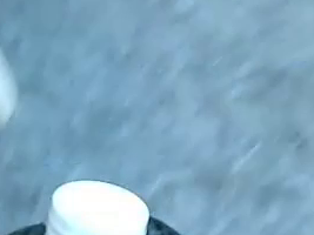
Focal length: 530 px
1. Which one's further back, the green glue stick at (97, 220) or pixel (157, 35)?
pixel (157, 35)
2. is pixel (141, 129) closer than 8.6 centimeters to the camera
no
3. Who's farther from the camera here, pixel (179, 22) or pixel (33, 229)?
pixel (179, 22)
4. I'm checking: pixel (289, 112) further than 48 centimeters from the camera?
no
5. Tell me if pixel (144, 227) is nearer to the camera than 9 centimeters.
no
6. I need the actual distance from pixel (179, 210) to the green glue stick at (97, 220), not the on-screen one. [centimeters]
8.3 centimeters
